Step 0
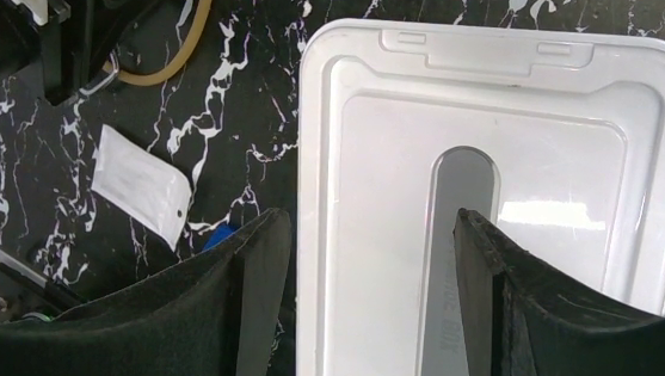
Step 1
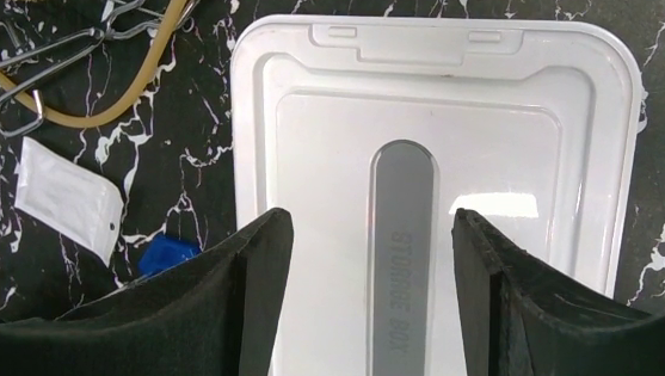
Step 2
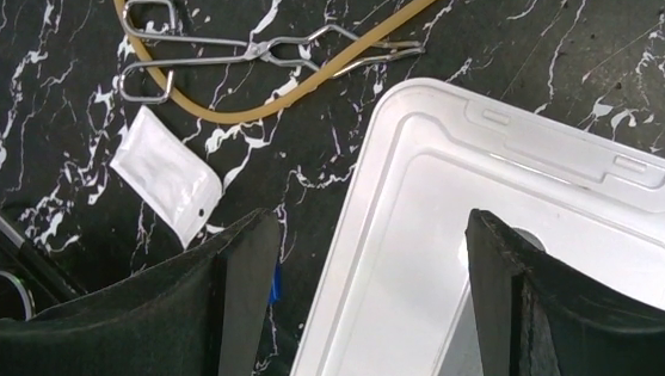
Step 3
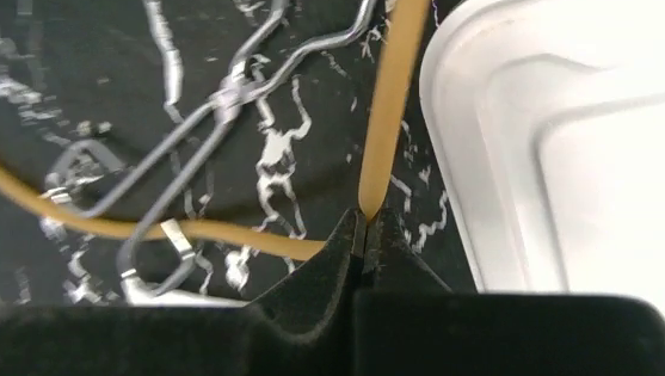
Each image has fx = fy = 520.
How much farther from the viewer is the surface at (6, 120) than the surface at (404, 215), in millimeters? 60 millimeters behind.
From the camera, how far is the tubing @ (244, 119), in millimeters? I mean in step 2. 365 millimeters from the camera.
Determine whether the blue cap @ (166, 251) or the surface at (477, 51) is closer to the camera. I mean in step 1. Pretty sure it's the surface at (477, 51).
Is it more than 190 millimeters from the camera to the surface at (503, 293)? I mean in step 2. no
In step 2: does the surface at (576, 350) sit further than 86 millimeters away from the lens no
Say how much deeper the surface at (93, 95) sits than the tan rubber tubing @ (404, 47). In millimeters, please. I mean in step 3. It's 83 millimeters deeper.
